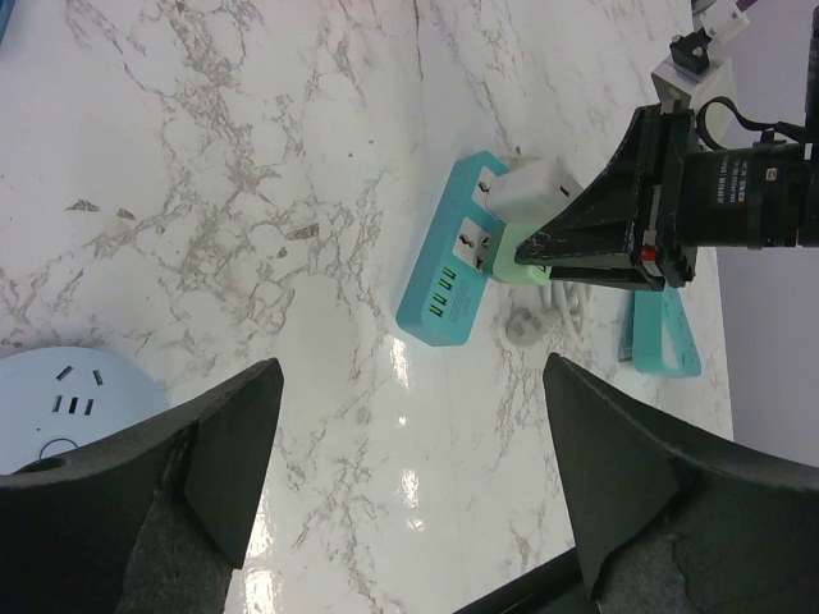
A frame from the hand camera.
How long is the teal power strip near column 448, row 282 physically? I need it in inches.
6 inches
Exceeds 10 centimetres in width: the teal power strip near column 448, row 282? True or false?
False
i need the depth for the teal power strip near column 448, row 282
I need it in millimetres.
372 millimetres
